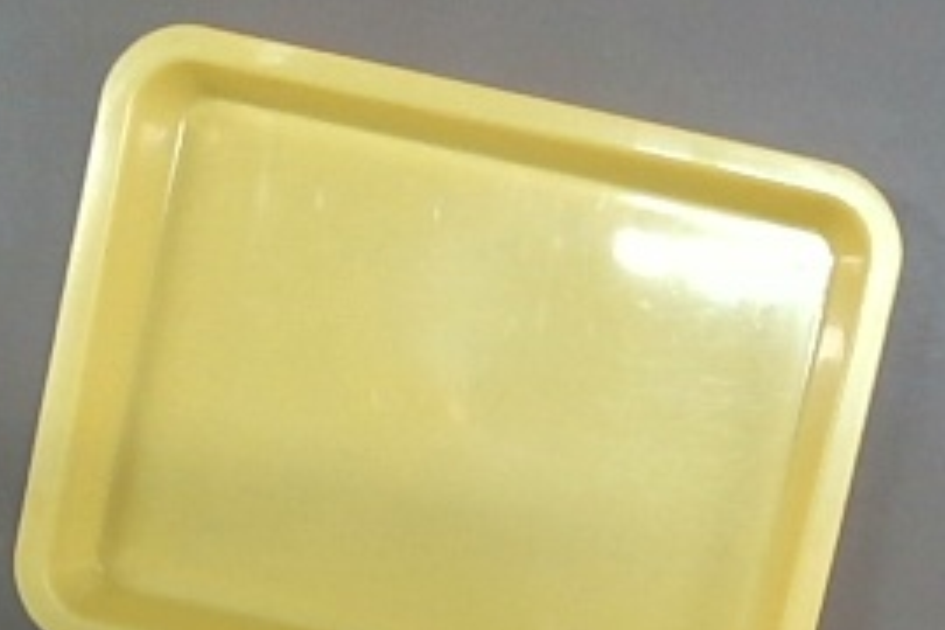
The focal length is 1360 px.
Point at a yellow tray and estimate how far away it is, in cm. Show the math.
Pixel: (456, 400)
Edges: (59, 324), (846, 496)
Size in the image = √((846 - 59)² + (496 - 324)²) = 806 px
Actual size ≈ 33.1 cm
Depth = focal length × actual size / size in the image = 1360 × 33.1 / 806 = 55.9 cm
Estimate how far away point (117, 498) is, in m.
0.59
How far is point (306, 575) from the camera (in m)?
0.59
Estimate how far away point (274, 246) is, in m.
0.58
